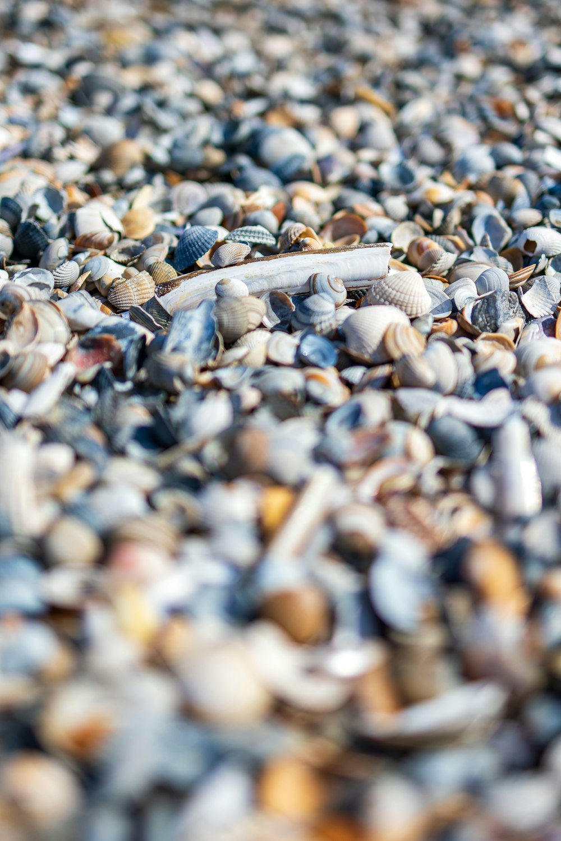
(1) what depth is the scallop shell @ <401, 292> at
I need it in inches. Answer in JSON.
Solution: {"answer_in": 18.8}
(2) Estimate how far from the lens the seashell @ <283, 273> is. I need it in inches. Answer in JSON.
Solution: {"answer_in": 19.4}
(3) Which one is farther, camera-wise: the ridged shell @ <371, 329> or the spot at pixel <380, 530>? Answer in JSON.
Solution: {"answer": "ridged shell @ <371, 329>"}
(4) Estimate the distance between the camera and the spot at pixel <468, 415>. I need it in inches. Answer in JSON.
Solution: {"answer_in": 16.3}
